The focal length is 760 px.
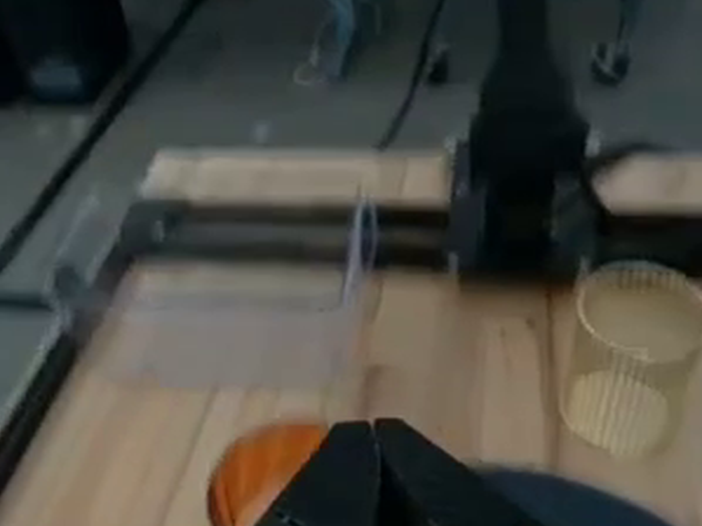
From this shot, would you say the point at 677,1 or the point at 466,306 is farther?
the point at 677,1

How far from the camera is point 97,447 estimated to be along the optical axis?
1.852ft

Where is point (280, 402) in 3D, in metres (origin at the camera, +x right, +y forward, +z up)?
(-0.055, 0.585, -0.109)

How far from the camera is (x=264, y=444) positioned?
1.380 feet

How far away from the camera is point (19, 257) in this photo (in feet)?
7.307

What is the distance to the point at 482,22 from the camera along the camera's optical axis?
312.4 cm

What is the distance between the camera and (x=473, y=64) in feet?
9.375

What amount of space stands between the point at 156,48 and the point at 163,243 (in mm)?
2740

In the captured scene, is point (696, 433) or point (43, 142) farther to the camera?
point (43, 142)

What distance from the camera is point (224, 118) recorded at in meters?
2.729

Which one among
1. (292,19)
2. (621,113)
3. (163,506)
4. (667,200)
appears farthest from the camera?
(292,19)

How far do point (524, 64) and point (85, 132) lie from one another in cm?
245.6

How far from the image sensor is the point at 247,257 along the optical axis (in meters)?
0.717

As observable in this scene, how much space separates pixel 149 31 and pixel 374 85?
47.45 inches

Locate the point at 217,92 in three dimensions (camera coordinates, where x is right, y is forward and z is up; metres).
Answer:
(-0.506, 2.891, 0.633)

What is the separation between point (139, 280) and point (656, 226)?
0.469 metres

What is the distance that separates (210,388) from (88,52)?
2591 mm

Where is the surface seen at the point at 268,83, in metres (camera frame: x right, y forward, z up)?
(-0.312, 2.896, 0.666)

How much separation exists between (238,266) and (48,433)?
230mm

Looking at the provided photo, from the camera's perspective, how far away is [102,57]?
9.776 feet

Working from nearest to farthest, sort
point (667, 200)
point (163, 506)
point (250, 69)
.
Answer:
1. point (163, 506)
2. point (667, 200)
3. point (250, 69)

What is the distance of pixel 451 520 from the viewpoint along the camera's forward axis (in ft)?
0.237

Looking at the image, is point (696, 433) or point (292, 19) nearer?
point (696, 433)
